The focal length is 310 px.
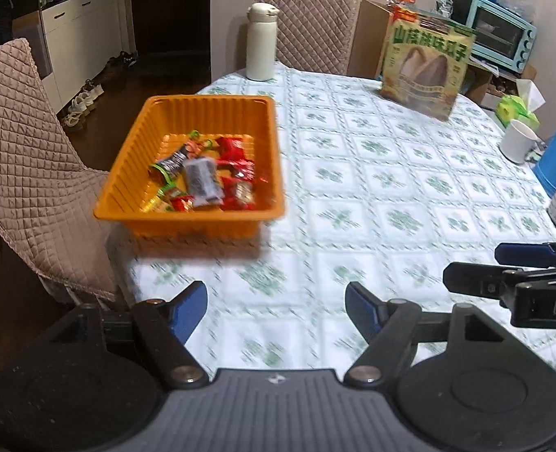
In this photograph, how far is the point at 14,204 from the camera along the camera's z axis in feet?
1.942

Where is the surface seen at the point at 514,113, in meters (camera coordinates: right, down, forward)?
(0.699, -0.322, 0.651)

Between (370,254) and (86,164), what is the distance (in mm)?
1744

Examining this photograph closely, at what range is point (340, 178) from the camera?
0.454m

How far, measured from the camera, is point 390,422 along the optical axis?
1.80 inches

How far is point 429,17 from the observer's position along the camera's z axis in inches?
18.58

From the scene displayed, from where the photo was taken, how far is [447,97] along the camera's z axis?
0.588 meters

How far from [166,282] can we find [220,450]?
30.2 centimetres

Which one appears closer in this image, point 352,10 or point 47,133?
point 47,133

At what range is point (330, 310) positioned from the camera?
316mm

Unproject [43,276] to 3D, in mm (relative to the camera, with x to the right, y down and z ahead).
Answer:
(-643, 146, 647)

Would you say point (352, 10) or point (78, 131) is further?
point (78, 131)

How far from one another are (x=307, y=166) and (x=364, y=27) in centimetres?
108.8

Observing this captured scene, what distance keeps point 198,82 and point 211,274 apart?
230.6 centimetres

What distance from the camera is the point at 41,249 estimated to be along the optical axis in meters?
0.654

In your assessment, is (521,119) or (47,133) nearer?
(521,119)

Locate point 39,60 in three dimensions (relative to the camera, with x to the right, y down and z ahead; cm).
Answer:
(-162.5, -109.4, 134.7)

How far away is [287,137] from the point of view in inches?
20.28

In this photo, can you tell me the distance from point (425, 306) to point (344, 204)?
0.586 feet

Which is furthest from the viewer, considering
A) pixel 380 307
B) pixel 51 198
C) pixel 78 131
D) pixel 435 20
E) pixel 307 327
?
pixel 78 131

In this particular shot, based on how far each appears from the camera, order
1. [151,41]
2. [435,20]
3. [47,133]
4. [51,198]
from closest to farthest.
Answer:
1. [435,20]
2. [47,133]
3. [51,198]
4. [151,41]

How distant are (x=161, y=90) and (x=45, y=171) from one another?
66.22 inches

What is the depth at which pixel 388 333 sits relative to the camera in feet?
0.258
